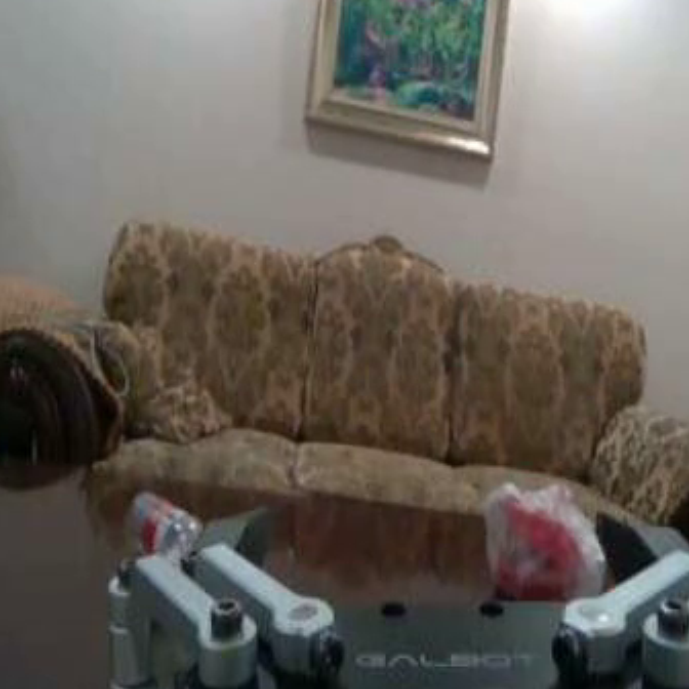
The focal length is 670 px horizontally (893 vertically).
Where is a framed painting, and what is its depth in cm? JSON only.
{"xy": [415, 5], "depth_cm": 280.2}
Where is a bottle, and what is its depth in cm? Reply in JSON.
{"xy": [150, 513], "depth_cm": 99.6}
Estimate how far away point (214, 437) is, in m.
2.082
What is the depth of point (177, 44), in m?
2.709
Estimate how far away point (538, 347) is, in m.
2.541
